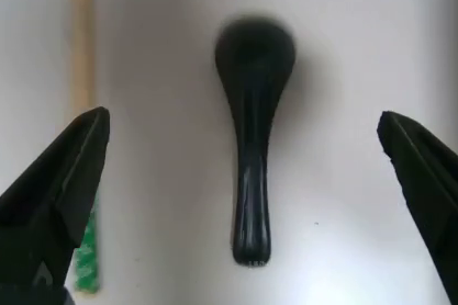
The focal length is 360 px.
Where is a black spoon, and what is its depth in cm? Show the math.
Position in the image: (250, 161)
Edges: (254, 18), (254, 266)
Size in the image = 266 - 18 = 248 px
Real size ≈ 15.0 cm
Depth = focal length × real size / size in the image = 360 × 15.0 / 248 = 21.8 cm
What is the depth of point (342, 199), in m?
0.222
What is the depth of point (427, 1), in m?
0.219
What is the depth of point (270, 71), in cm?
21.2
